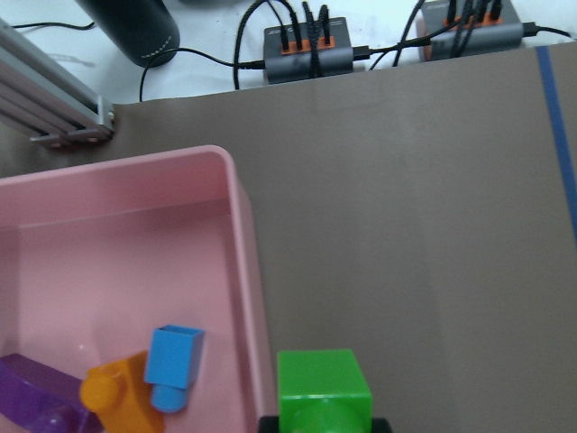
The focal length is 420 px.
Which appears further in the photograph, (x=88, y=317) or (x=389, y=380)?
(x=88, y=317)

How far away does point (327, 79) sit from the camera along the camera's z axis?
1.190 ft

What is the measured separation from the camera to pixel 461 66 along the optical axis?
35.4 centimetres

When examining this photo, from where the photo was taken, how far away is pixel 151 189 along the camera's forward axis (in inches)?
12.21

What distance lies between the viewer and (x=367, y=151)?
349mm

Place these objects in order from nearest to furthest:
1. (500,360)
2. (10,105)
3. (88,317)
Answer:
(10,105) < (500,360) < (88,317)

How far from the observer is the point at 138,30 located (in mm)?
436

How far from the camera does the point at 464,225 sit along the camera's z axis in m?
0.33

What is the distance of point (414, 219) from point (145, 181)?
0.21 meters

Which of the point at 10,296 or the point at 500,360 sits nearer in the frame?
the point at 500,360

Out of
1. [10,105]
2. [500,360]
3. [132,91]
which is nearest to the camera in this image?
[10,105]

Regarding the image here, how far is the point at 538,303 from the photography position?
0.32m

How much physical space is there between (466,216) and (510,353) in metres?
0.11

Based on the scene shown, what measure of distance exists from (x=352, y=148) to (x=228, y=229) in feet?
0.41

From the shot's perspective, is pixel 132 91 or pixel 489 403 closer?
pixel 489 403

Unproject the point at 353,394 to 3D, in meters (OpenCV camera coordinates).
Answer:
(0.020, 0.057, 0.131)

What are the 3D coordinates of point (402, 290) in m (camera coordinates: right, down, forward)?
(0.089, 0.059, 0.329)

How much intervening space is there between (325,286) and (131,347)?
0.17 meters

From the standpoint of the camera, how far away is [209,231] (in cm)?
35.0

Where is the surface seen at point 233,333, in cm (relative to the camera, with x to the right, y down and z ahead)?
(-4.5, 9.5, 33.5)

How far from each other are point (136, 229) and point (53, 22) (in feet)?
1.14

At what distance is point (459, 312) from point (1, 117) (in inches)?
14.84

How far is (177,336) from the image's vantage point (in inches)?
12.06
